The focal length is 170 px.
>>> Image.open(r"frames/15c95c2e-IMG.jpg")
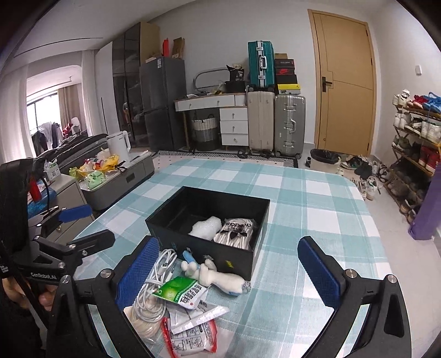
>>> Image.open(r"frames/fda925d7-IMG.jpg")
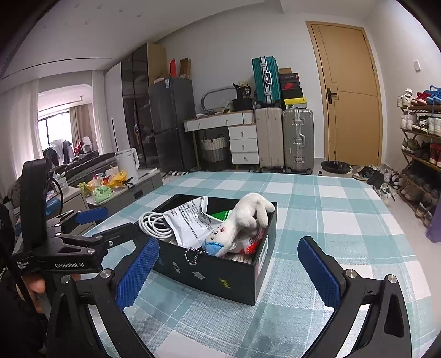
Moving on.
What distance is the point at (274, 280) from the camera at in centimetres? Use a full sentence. Judging by eye, the point at (274, 280) is 19 centimetres from the camera.
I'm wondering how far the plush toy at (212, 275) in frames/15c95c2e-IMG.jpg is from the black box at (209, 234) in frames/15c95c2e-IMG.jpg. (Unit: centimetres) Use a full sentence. The 3D distance between the black box at (209, 234) in frames/15c95c2e-IMG.jpg and the plush toy at (212, 275) in frames/15c95c2e-IMG.jpg comes to 9 centimetres.
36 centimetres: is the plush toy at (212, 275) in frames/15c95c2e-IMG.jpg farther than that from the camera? No.
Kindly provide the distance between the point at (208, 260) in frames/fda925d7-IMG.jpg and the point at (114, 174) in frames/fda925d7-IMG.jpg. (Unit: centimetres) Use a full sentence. The point at (114, 174) in frames/fda925d7-IMG.jpg lies at a distance from the point at (208, 260) in frames/fda925d7-IMG.jpg of about 114 centimetres.
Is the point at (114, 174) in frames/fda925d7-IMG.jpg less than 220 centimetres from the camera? Yes.
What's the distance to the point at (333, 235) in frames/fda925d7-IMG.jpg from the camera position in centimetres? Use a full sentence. From where the picture was taken, the point at (333, 235) in frames/fda925d7-IMG.jpg is about 24 centimetres away.
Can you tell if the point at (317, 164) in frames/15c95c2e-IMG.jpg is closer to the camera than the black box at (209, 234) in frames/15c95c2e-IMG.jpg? No.
